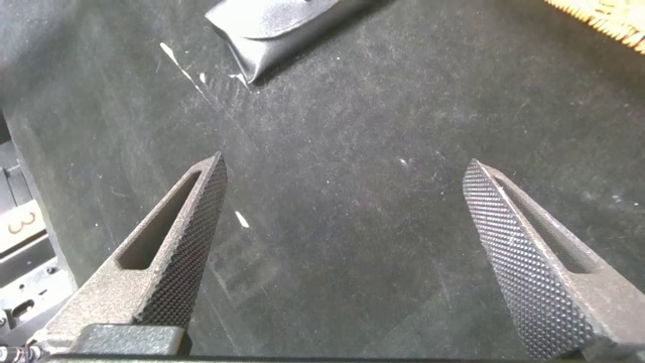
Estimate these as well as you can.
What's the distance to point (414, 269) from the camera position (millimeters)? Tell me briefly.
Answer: Approximately 216 mm.
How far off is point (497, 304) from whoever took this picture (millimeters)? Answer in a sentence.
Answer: Its depth is about 195 mm.
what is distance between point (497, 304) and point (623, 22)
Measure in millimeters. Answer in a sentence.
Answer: I get 183 mm.
